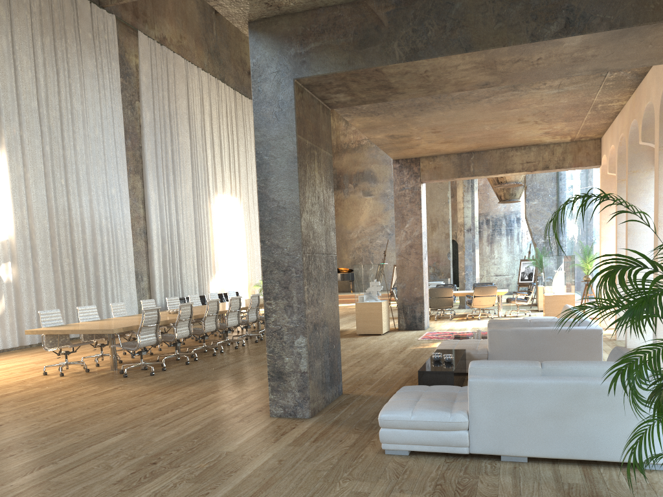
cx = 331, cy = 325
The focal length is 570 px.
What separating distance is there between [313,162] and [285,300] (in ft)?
4.85

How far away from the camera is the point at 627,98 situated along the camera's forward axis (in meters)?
8.64

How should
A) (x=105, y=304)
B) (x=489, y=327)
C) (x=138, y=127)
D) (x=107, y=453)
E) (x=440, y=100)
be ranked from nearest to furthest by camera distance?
(x=107, y=453), (x=489, y=327), (x=440, y=100), (x=105, y=304), (x=138, y=127)

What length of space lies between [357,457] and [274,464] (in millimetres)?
642

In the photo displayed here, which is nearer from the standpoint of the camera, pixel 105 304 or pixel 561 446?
pixel 561 446

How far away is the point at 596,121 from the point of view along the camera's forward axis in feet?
32.9

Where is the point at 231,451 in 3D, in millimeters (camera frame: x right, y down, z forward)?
(-831, 1047, 4729)

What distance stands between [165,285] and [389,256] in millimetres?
12141

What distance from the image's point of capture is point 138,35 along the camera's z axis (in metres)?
16.6

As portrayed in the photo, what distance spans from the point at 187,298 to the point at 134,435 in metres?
12.7

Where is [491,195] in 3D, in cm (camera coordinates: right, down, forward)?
(701, -570, 2489)

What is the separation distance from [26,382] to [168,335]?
2256 mm

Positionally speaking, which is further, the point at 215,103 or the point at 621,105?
the point at 215,103

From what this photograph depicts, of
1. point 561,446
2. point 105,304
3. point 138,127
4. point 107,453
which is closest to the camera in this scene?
point 561,446

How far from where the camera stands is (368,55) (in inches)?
201

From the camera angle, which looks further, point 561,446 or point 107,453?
point 107,453

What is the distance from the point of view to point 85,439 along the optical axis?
5287mm

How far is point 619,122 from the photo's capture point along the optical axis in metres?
9.51

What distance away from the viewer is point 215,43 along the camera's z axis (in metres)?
21.3

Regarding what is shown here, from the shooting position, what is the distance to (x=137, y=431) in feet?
18.0

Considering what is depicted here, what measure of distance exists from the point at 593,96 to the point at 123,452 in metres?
8.07

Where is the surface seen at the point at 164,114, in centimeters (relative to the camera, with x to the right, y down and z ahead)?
(-522, -662, 1783)

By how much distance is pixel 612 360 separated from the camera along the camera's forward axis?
4560 millimetres
